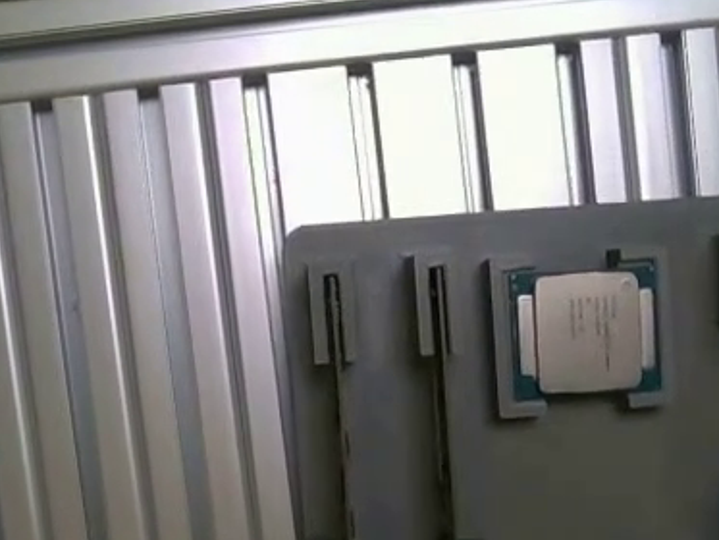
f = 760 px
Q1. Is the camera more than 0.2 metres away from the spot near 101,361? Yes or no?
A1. yes

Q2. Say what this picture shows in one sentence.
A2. The picture shows a computer processor and two thin pieces held in a grey fixture on a grooved metallic surface.

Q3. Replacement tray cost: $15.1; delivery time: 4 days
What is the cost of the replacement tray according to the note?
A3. $15.1

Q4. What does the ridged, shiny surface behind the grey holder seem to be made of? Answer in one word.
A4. Metal

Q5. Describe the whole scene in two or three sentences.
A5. A dark grey holder plate with a rounded corner lies on a silvery, grooved surface. On the right of the plate, a computer processor with a silver lid and green edges sits in a raised holder. To its left, two thin upright pieces stand in narrow slots.

